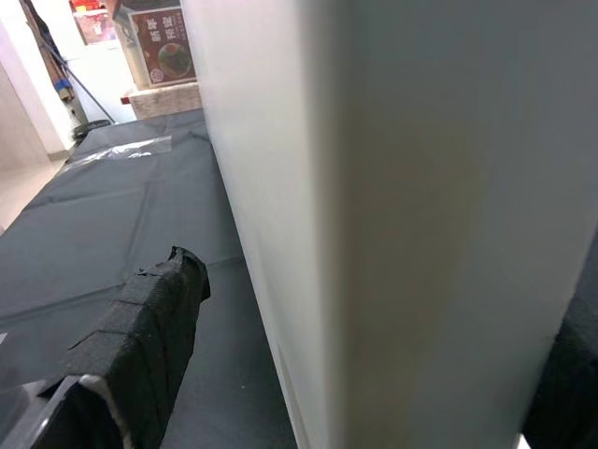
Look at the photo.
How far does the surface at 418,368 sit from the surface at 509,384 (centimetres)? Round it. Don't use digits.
Two centimetres
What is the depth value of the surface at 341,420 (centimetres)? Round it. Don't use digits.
Seven centimetres
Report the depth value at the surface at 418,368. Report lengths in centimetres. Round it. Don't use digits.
Six centimetres
